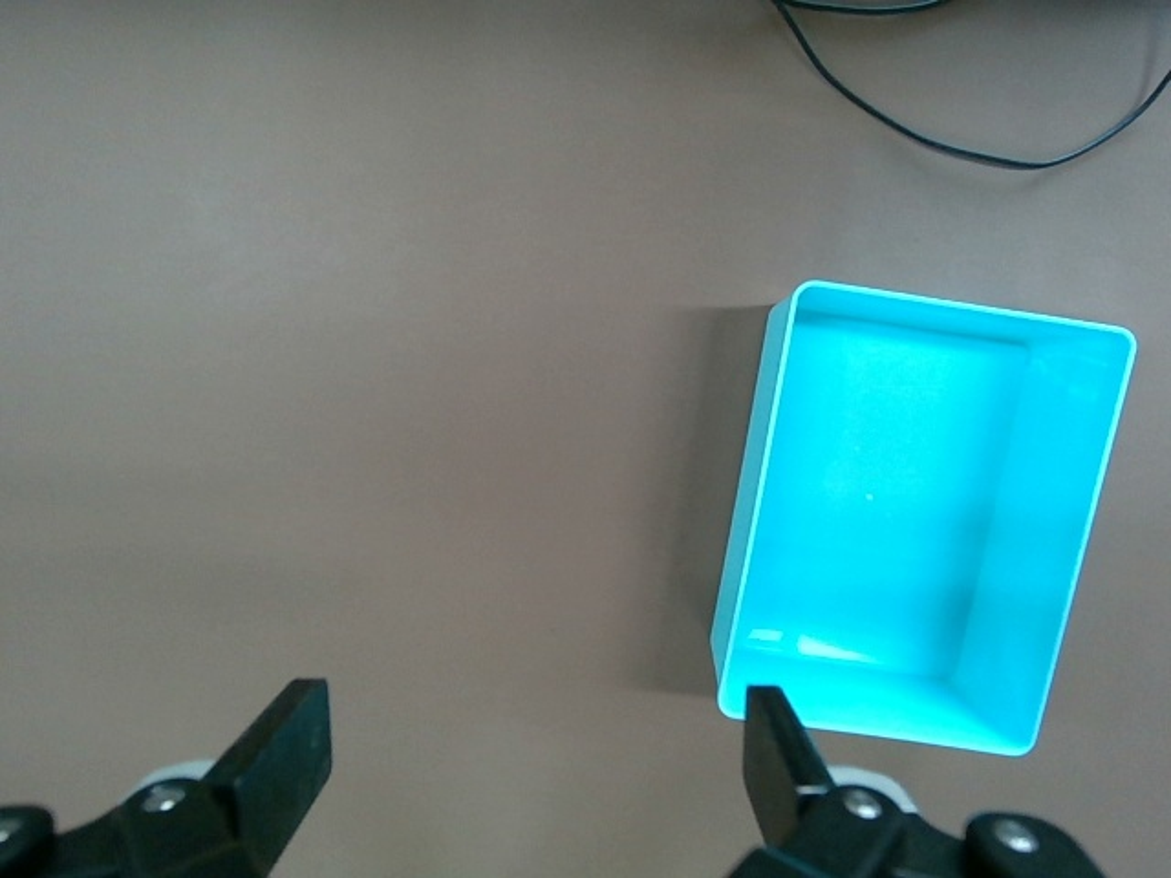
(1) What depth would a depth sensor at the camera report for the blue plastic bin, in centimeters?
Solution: 59.3 centimeters
